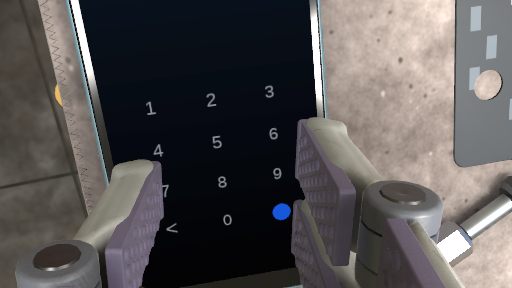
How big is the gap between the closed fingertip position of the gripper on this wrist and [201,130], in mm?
38

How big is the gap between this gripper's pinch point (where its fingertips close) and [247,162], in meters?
0.036

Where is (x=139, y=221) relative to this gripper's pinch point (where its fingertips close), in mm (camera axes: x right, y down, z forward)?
(-20, -1, -15)

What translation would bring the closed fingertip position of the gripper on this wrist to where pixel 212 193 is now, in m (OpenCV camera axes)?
(-0.008, -0.003, 0.034)

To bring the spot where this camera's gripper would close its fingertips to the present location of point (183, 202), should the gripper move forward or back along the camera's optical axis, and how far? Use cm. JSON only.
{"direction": "forward", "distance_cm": 3.4}

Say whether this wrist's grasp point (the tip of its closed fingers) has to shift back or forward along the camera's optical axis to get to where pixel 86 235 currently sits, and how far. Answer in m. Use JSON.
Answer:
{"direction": "back", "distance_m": 0.027}

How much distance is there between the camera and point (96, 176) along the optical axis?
0.165m

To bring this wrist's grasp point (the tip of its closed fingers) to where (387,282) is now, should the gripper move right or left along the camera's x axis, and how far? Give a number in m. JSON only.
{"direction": "right", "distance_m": 0.030}

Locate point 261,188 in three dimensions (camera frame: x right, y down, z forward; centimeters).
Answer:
(0.2, 1.5, 16.5)

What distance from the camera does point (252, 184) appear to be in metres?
0.164

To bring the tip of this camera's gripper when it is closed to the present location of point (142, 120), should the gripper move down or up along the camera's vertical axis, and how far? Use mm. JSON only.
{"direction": "up", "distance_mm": 27}

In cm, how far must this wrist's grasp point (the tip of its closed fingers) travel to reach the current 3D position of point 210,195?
3.6

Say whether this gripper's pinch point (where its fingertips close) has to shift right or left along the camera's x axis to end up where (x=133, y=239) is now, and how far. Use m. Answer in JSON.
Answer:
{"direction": "left", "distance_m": 0.020}

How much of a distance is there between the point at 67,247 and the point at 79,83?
0.075m

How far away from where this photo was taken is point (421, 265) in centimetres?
7.1

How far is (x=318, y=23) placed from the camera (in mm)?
160

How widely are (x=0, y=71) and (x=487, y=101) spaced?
886 mm

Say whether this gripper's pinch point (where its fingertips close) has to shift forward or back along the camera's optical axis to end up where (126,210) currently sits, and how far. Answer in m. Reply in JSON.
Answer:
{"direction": "back", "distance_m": 0.018}

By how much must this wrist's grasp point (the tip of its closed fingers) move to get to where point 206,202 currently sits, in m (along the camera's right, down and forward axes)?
(-0.010, 0.000, 0.035)
